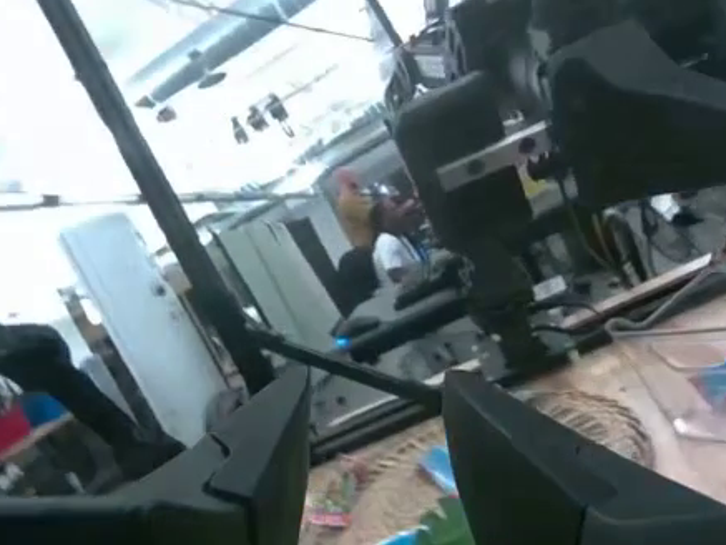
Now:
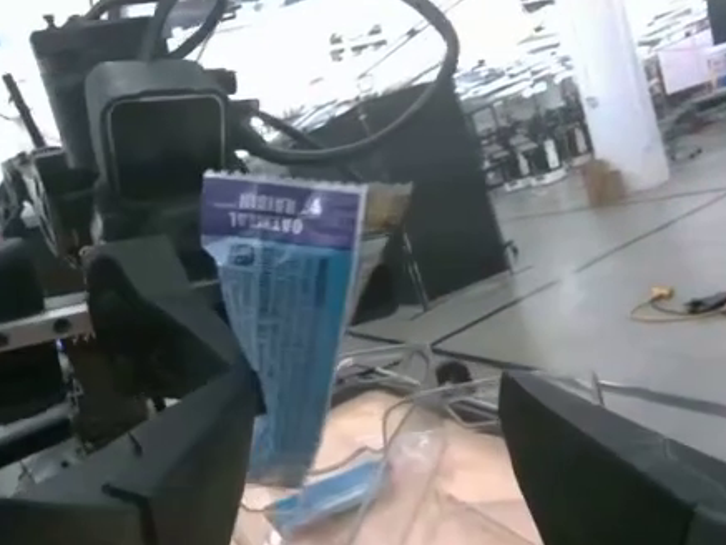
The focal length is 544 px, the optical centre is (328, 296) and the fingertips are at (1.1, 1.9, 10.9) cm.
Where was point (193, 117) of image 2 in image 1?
out of view
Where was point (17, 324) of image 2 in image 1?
[488, 151]
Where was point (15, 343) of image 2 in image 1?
[489, 168]
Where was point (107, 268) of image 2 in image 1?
[574, 70]
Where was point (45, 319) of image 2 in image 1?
[511, 142]
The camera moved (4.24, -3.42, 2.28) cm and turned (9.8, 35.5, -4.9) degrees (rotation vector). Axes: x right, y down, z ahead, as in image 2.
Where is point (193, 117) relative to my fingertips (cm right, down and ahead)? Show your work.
Match in image 1: out of view, so can't triangulate
Estimated depth ≈ 20.9 cm
Right of the camera = (x - centre x) × depth / focal length = (193 - 328) × 20.9 / 544 = -5.2 cm
Down from the camera = (y - centre y) × depth / focal length = (117 - 296) × 20.9 / 544 = -6.9 cm
Offset = (right, down, depth) - fingertips = (-5.2, -6.9, 20.9) - (1.1, 1.9, 10.9) = (-6.3, -8.8, 10.0) cm
Between the fingers? no
